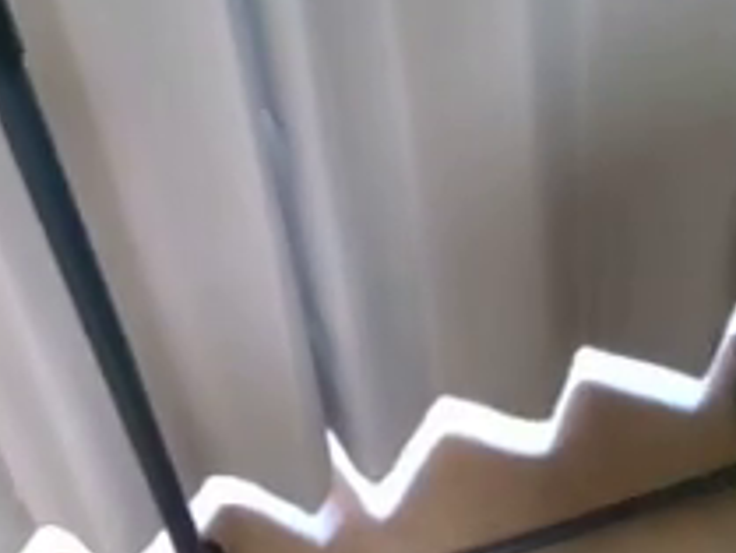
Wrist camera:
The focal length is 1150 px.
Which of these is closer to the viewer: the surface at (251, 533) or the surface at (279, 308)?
The surface at (279, 308).
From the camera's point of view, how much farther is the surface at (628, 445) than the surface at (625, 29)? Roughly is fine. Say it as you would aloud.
Thirty-one centimetres.
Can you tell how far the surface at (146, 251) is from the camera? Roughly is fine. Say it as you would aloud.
One hundred one centimetres.
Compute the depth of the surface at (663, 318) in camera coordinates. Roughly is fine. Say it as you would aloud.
One hundred twenty-five centimetres.
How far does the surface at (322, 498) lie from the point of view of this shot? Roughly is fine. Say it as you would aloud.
One hundred twenty-four centimetres.
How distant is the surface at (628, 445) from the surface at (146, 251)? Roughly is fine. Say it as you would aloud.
Fifty-nine centimetres.
